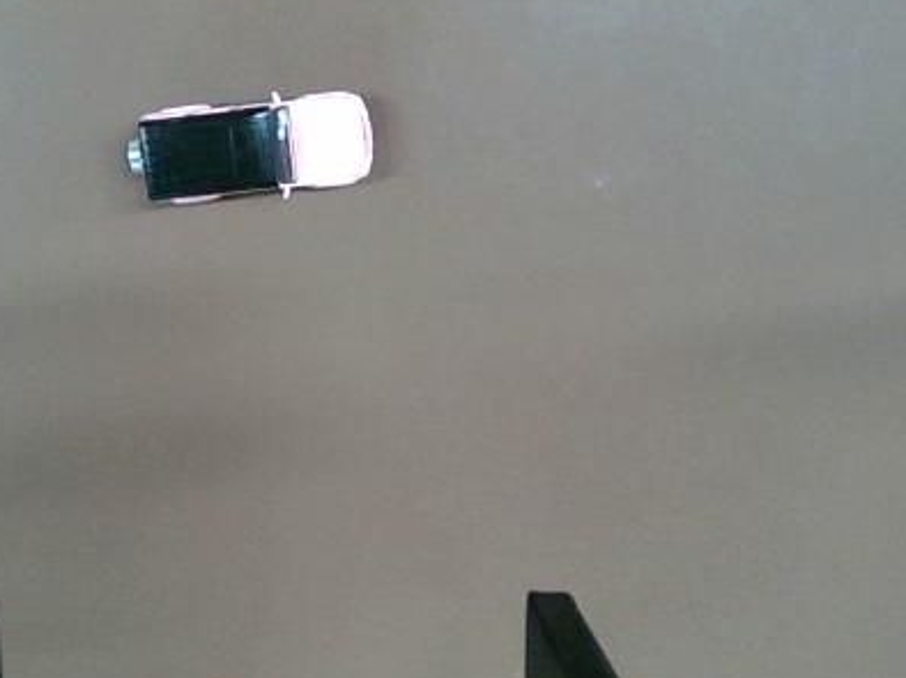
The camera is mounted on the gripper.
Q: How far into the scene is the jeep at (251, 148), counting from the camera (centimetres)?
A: Roughly 48.0 centimetres.
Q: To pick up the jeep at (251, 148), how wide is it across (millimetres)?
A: Roughly 48 millimetres.
